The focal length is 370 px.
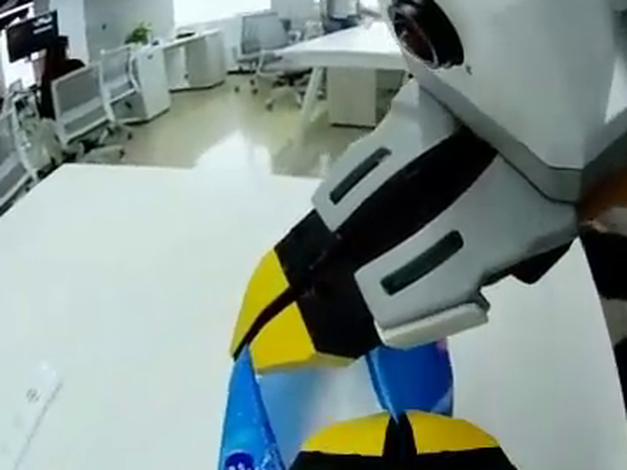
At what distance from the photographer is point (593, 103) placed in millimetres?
46

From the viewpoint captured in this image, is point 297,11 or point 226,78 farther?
point 226,78

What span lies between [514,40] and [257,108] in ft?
12.158

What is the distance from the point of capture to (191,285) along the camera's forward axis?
1.377 feet

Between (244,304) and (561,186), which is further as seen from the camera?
(244,304)

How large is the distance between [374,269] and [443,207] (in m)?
0.033

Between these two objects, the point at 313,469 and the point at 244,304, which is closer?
the point at 313,469

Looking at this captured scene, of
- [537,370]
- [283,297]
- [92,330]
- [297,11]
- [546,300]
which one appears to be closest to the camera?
[283,297]

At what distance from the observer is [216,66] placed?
14.031 feet

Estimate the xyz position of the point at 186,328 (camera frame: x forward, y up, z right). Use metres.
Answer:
(0.367, -0.096, -0.139)

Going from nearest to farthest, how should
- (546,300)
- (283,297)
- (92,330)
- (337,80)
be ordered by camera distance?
1. (283,297)
2. (546,300)
3. (92,330)
4. (337,80)

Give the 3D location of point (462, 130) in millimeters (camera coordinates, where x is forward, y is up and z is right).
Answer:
(100, 32, 43)

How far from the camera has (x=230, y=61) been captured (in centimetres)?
446.4

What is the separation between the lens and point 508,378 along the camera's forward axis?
0.903 ft

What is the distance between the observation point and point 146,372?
0.326 m

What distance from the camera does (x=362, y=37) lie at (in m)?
2.190

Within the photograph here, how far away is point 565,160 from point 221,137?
3123mm

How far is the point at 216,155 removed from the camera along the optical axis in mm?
2678

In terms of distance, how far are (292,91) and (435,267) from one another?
3696mm

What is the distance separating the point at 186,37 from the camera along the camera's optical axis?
13.247 feet

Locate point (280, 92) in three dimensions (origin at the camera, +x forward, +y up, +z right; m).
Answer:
(3.683, 1.487, -0.401)

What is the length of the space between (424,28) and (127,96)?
3923 mm

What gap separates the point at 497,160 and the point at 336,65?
1.905 m
